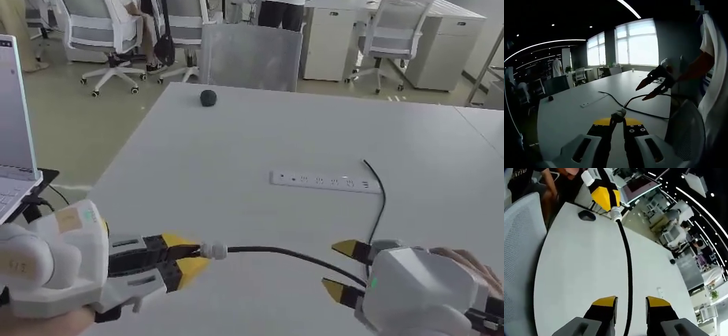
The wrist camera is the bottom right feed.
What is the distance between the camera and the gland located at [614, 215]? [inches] 6.5 in
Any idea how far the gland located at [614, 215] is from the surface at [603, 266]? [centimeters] 25.4 cm
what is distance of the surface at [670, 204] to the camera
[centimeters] 420.7 cm
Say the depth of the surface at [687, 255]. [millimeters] 991 mm
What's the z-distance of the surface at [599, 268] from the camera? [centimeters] 36.5 cm
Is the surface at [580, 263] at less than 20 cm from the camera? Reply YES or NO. NO
